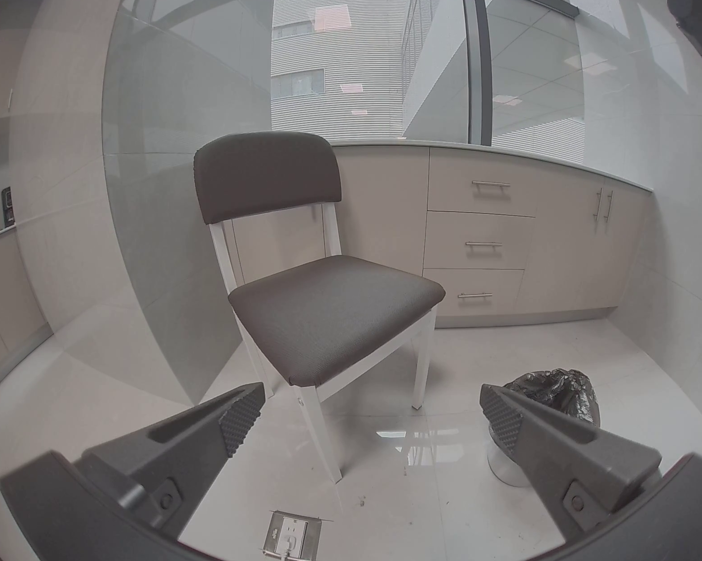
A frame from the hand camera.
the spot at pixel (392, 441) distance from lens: 58cm
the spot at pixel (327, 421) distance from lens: 66cm
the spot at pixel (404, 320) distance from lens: 40cm
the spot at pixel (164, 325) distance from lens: 58cm
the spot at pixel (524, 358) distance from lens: 80cm
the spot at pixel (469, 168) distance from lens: 69cm
